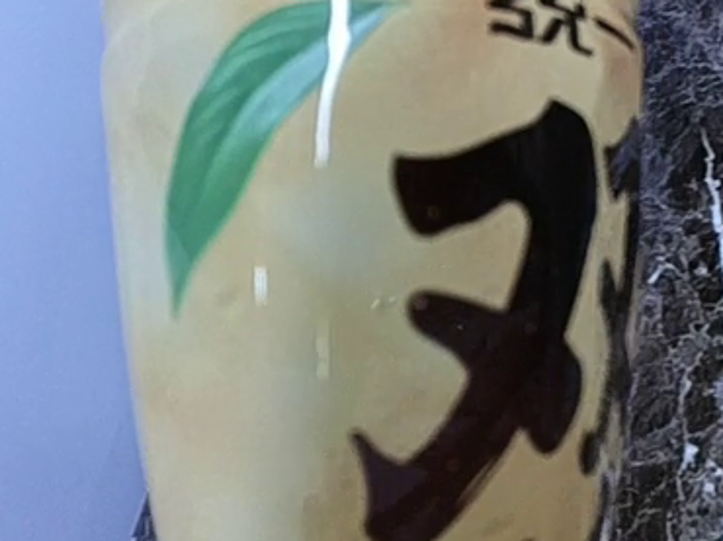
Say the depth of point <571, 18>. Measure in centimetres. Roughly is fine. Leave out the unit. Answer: 6
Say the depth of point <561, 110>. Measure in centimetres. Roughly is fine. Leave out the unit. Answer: 6
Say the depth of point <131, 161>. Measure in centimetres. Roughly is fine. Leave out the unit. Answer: 6
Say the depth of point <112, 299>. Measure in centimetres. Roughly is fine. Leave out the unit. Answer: 63
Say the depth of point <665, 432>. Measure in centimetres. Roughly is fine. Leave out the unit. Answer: 28
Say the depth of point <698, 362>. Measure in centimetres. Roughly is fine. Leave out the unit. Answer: 28
